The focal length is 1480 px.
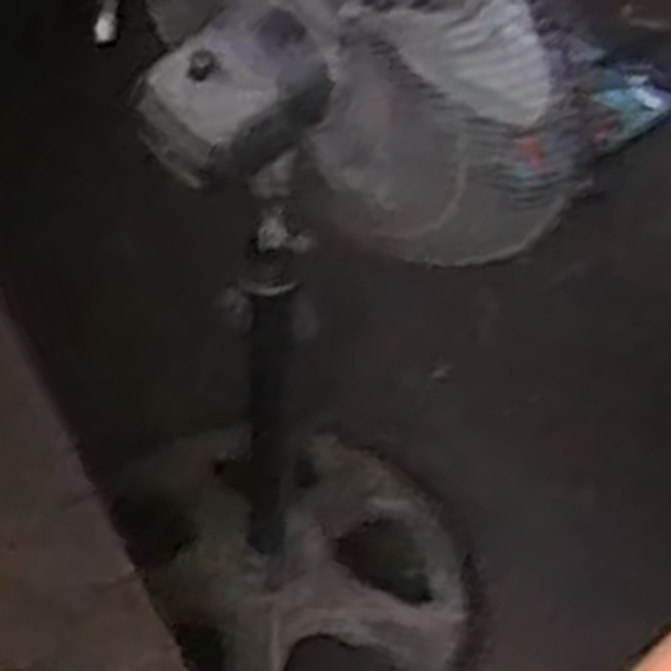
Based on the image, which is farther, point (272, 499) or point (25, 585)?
point (272, 499)

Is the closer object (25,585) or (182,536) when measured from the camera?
(25,585)

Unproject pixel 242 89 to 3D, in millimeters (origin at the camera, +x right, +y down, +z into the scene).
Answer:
(-73, -192, 1150)

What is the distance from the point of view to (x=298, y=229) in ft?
4.593

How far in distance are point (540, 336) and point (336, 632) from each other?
67.2cm

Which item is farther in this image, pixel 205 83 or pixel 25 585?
pixel 205 83

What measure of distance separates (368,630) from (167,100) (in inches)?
32.18

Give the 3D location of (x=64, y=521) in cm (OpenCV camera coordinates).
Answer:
(-15.8, 10.9, 85.1)

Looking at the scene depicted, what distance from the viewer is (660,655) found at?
45.8 cm

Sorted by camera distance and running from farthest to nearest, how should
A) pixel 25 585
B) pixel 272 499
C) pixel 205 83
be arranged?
pixel 272 499, pixel 205 83, pixel 25 585

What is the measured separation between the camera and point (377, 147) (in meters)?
1.327

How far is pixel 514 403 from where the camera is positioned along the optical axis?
87.26 inches

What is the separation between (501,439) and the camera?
2214 mm

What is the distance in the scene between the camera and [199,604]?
1723 mm

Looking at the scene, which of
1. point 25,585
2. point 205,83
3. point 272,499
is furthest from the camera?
point 272,499

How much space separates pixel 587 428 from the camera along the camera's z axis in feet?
7.299

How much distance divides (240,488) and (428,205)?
62.5 centimetres

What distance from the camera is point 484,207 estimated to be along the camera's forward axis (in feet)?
4.207

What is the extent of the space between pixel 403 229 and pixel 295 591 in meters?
0.575

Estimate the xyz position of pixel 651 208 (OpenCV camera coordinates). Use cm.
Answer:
(47.4, -19.2, 229.8)

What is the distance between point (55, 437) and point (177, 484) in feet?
3.157

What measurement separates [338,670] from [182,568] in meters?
0.217

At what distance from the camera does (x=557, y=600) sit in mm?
2046
